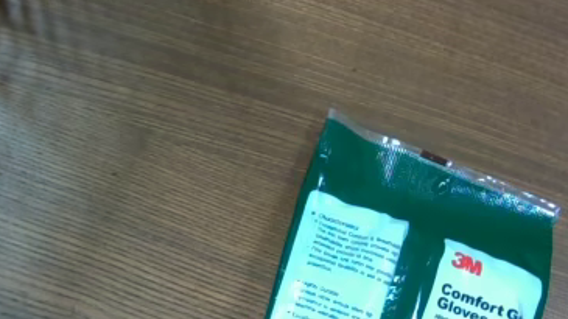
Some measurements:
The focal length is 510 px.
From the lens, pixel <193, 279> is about 0.241 m away.
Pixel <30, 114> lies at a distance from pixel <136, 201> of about 0.070 m.
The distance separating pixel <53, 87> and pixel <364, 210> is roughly 0.169 m.
